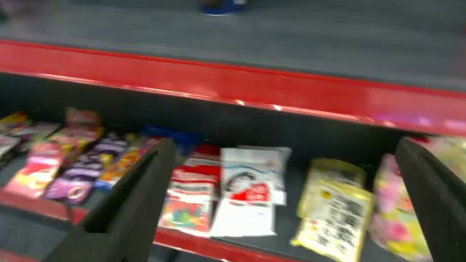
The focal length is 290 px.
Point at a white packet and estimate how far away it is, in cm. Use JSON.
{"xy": [248, 190], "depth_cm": 66.7}
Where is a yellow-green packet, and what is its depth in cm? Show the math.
Pixel: (334, 216)
Edge pixels: (311, 210), (365, 232)
Size in pixels = sqrt((365 - 311)^2 + (232 - 210)^2) = 58 px
Actual size ≈ 12.3 cm
Depth = focal length * actual size / size in pixels = 290 * 12.3 / 58 = 61.5 cm
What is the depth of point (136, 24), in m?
0.41
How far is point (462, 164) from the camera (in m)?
0.55
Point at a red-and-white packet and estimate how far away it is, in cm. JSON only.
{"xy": [188, 198], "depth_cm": 67.2}
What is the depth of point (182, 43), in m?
0.35
